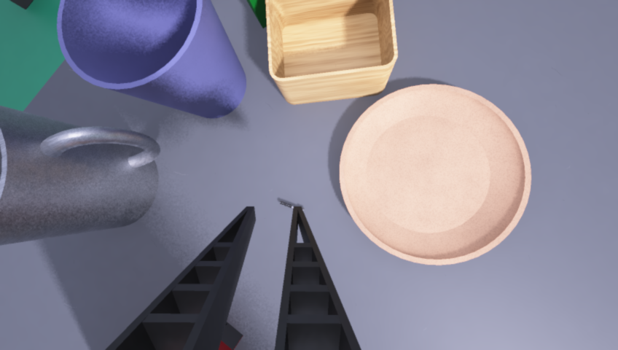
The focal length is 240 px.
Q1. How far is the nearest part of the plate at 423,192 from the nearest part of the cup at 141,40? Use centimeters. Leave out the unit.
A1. 9.7

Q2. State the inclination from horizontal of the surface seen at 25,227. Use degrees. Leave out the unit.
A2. 90

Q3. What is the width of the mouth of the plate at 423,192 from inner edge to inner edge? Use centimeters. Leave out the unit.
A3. 12.7

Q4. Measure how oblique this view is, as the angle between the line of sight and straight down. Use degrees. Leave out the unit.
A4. 9

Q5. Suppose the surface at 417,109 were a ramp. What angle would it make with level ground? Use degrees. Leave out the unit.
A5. 22

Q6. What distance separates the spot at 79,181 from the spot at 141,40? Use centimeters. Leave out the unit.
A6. 10.9

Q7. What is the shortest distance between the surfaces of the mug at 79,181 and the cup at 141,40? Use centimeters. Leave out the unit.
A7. 2.2

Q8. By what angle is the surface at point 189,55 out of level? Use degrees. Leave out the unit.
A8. 82

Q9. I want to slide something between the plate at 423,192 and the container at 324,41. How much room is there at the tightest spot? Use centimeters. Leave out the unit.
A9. 0.8

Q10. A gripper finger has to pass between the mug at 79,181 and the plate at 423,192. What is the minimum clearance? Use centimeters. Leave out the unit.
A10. 13.8

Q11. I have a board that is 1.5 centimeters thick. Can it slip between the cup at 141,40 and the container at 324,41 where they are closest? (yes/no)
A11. Yes

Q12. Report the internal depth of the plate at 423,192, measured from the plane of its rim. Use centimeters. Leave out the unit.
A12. 1.0

